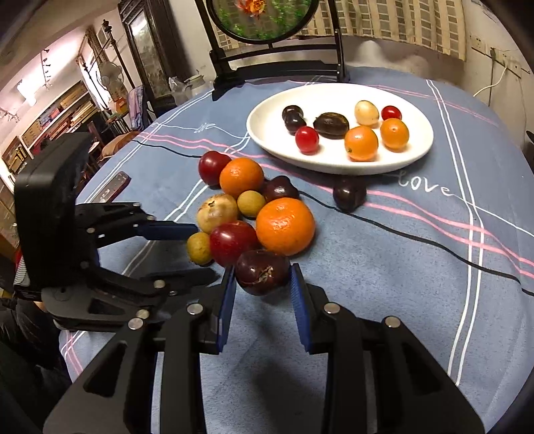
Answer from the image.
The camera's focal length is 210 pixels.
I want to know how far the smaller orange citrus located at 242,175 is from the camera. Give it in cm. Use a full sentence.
The camera sees the smaller orange citrus located at 242,175 at a depth of 18.9 cm.
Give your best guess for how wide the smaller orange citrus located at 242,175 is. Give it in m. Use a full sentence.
Side to side, the width of the smaller orange citrus located at 242,175 is about 0.044 m.
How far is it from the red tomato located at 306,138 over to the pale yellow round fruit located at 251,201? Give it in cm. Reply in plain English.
Straight-line distance, the red tomato located at 306,138 to the pale yellow round fruit located at 251,201: 9.6 cm.
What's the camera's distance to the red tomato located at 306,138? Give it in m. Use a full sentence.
Looking through the camera, the red tomato located at 306,138 is about 0.209 m away.
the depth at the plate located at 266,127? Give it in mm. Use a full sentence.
The plate located at 266,127 appears at a camera distance of 275 mm.
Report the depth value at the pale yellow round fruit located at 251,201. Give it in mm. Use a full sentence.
The estimated depth of the pale yellow round fruit located at 251,201 from the camera is 186 mm.
